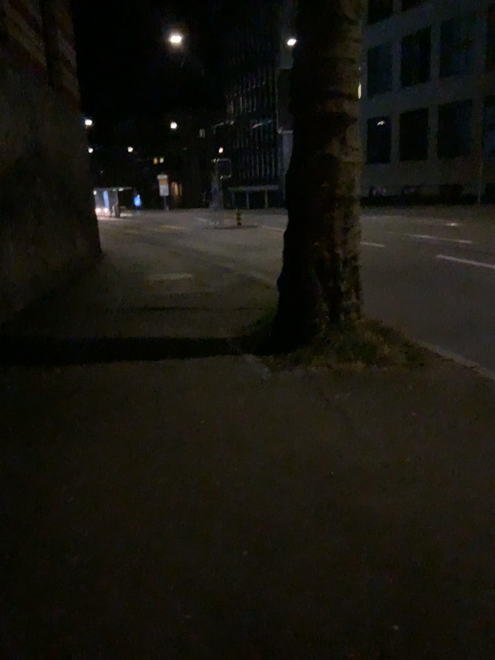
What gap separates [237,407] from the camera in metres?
3.84

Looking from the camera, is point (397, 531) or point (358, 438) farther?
point (358, 438)

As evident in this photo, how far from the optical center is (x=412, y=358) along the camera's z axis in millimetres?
4691

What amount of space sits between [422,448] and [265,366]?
1.67 metres

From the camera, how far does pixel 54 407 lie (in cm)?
391

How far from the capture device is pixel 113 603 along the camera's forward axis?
2055 millimetres

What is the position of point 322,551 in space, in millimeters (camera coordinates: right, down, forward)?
(320, 966, 2328)

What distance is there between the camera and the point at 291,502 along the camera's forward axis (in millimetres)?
2703

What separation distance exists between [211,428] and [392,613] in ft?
5.74

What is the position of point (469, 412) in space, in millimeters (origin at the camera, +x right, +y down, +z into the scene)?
(1515, 610, 3752)

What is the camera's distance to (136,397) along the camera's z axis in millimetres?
4039

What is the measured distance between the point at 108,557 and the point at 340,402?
203cm

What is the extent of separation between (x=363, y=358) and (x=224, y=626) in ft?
9.71

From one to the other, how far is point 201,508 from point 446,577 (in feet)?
3.69

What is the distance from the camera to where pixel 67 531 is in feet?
8.17

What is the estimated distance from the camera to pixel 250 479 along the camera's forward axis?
2.92 metres

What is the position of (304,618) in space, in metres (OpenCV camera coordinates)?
(0.21, 1.06, 1.97)

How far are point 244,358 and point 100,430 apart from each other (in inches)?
65.3

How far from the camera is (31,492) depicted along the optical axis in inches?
111
